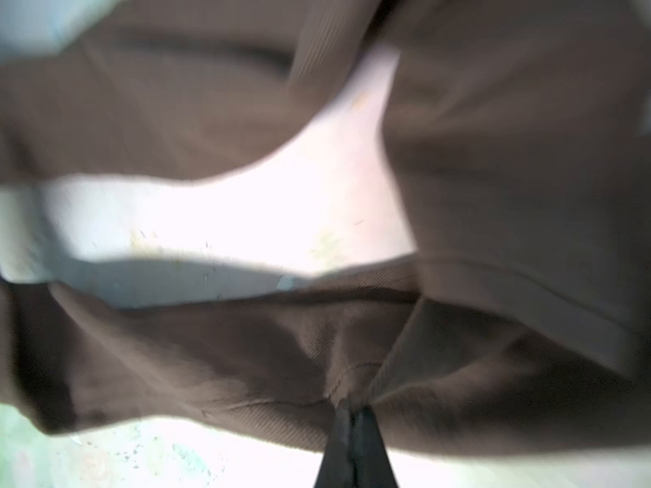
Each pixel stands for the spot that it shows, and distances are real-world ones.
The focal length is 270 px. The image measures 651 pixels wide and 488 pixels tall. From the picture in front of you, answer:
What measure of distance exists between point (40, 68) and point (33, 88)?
17 mm

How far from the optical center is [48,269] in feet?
0.91

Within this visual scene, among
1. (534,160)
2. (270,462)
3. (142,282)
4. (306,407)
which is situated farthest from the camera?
(142,282)

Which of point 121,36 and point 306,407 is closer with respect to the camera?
point 306,407

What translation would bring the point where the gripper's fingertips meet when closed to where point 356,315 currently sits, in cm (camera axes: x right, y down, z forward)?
(1.2, -1.3, 6.8)

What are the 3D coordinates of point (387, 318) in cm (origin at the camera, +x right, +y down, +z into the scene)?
(3.6, 4.0, 15.3)

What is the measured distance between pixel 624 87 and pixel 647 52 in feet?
0.05

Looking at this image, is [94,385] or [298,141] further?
[94,385]

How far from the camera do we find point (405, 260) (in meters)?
0.15

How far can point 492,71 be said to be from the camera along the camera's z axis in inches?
4.93

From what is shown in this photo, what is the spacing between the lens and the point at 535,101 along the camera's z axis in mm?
122

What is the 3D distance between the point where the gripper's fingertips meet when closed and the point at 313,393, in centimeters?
7.4

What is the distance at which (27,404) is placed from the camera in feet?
0.79

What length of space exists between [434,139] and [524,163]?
44 mm

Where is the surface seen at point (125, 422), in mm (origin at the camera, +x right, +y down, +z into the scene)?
(-157, 133, 229)

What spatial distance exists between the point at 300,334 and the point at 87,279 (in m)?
0.21

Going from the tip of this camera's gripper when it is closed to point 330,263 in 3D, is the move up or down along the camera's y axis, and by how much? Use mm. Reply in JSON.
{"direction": "up", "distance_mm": 41}

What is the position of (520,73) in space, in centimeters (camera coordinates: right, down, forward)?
(9.1, -7.4, 12.2)

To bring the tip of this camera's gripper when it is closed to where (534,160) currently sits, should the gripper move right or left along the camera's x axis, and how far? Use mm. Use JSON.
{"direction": "right", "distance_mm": 92}

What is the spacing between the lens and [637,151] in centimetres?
11.2

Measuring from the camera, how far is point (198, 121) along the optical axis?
199 mm

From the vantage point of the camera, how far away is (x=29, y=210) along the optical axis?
0.947 feet

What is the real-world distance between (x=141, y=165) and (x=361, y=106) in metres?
0.18

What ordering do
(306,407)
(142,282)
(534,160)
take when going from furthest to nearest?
1. (142,282)
2. (306,407)
3. (534,160)

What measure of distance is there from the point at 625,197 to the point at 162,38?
0.30m

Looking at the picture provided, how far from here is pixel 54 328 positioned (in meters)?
0.25

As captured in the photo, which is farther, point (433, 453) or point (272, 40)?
point (272, 40)
